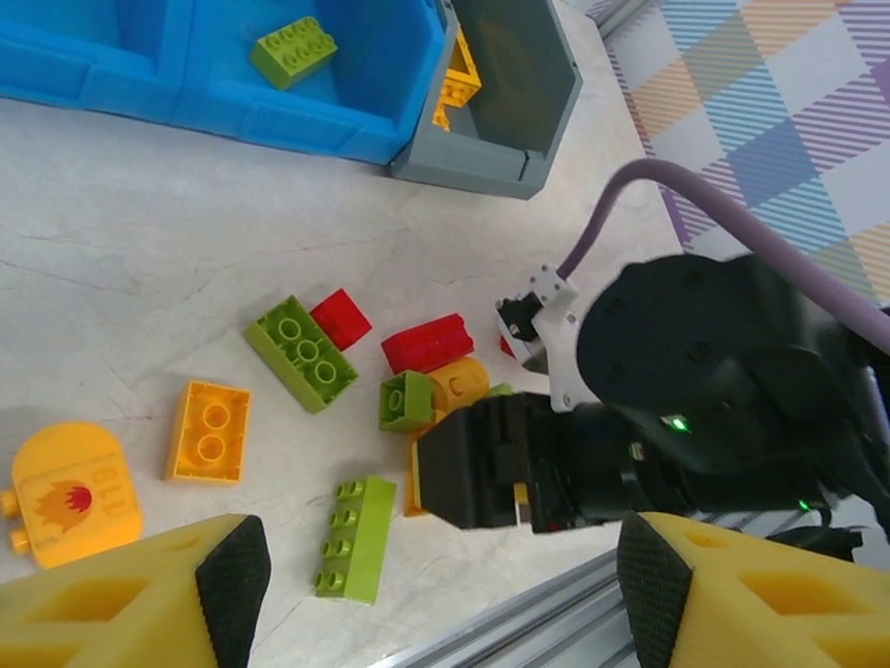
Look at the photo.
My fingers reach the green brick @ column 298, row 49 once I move 10 cm to the left, 9 cm up and 37 cm forward.
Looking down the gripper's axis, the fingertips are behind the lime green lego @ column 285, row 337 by 21 cm.
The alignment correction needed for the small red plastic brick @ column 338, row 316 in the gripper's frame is 6 cm to the left and 6 cm down.
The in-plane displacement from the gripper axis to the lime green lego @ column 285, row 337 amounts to 9 cm to the left and 6 cm down.
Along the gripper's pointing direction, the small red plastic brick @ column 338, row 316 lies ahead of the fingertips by 23 cm.
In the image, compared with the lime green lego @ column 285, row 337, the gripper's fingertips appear lower.
